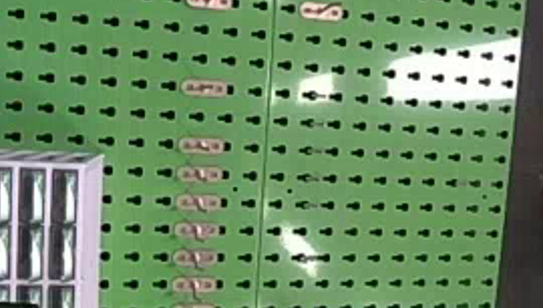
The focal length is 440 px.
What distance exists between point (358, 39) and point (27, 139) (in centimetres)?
59.7

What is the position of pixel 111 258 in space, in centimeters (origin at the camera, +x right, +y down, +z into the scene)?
(-27.6, 18.0, 73.8)

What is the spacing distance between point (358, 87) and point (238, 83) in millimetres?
222

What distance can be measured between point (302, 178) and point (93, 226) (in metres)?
0.372

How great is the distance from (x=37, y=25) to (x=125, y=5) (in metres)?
0.145

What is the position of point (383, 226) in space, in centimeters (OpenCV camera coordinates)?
(21.0, 13.7, 83.8)

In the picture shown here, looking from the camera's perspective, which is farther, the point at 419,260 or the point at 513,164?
the point at 513,164

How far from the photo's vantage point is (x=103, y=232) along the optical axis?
0.734 metres

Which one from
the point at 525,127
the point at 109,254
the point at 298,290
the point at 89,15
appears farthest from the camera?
the point at 525,127

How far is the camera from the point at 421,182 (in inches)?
33.31

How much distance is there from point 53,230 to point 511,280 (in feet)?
3.099

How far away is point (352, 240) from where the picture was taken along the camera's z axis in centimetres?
82.8

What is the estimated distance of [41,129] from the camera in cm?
69.2

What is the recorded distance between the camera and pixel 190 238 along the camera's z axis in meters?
0.763

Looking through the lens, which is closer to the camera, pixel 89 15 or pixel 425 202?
pixel 89 15

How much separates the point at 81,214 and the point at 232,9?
41.4cm

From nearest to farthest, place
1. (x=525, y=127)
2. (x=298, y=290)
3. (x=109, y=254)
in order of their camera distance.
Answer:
(x=109, y=254) < (x=298, y=290) < (x=525, y=127)

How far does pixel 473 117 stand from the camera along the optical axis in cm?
85.5

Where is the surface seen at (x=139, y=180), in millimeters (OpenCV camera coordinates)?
(-226, 44, 734)

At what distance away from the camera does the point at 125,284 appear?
2.478 ft

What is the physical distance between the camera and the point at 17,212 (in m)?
0.555

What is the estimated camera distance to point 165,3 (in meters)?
0.713

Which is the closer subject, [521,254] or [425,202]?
[425,202]
